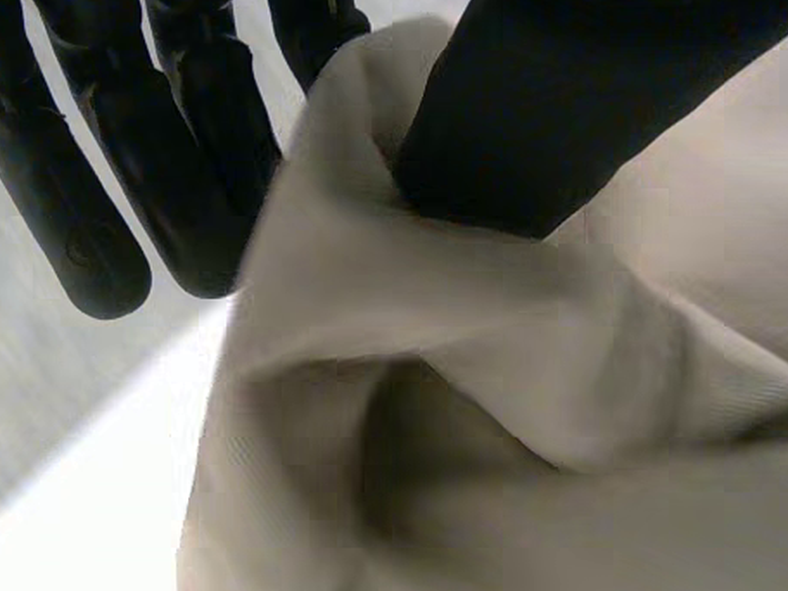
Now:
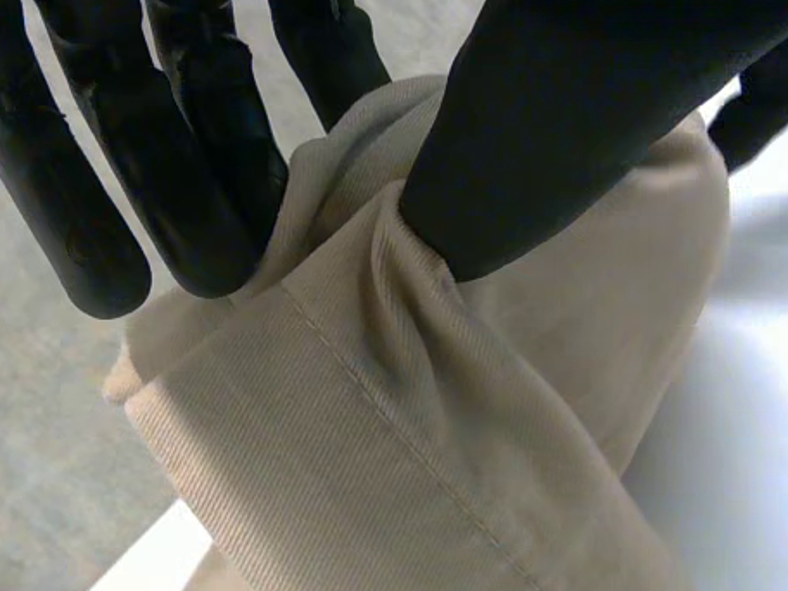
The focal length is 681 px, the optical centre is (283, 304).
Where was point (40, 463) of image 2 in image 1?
out of view
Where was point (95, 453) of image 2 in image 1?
out of view
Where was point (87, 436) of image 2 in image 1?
out of view
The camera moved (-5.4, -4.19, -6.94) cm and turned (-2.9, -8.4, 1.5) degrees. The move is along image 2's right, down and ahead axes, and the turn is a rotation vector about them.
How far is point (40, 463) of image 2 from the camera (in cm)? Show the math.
Same point in image 1: out of view, so can't triangulate
Estimated depth ≈ 71.2 cm
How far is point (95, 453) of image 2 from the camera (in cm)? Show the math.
Same point in image 1: out of view, so can't triangulate
Estimated depth ≈ 72.3 cm
